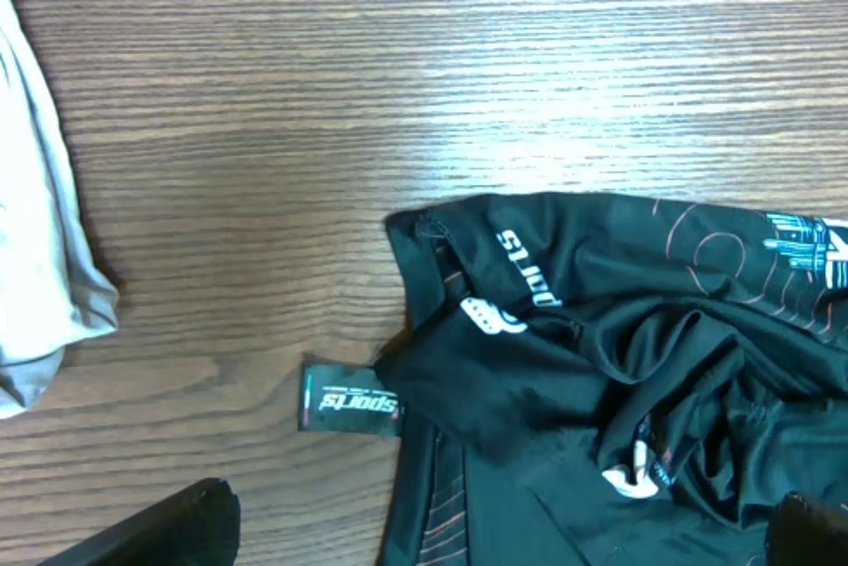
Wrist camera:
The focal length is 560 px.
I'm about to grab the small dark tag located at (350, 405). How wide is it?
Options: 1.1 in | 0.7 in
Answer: 1.1 in
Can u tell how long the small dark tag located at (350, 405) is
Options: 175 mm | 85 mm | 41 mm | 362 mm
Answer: 41 mm
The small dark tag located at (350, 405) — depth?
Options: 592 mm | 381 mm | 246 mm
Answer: 246 mm
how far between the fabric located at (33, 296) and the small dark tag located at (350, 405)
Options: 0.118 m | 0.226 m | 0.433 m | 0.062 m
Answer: 0.118 m
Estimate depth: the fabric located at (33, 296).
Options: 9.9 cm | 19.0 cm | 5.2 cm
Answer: 19.0 cm
